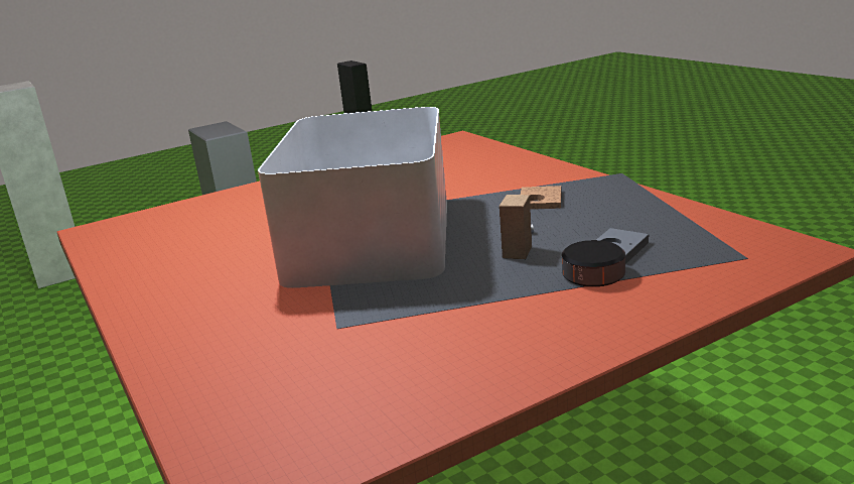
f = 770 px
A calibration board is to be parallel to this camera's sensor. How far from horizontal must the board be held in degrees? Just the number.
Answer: 68
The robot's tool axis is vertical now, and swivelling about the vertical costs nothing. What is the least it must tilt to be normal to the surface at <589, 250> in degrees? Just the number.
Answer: 0
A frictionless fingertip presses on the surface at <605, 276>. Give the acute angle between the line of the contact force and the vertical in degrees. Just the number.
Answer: 90
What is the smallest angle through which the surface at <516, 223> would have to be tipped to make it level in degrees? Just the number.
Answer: 90
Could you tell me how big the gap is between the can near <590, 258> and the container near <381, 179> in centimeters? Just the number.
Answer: 16.9
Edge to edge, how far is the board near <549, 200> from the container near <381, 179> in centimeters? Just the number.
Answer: 12.4
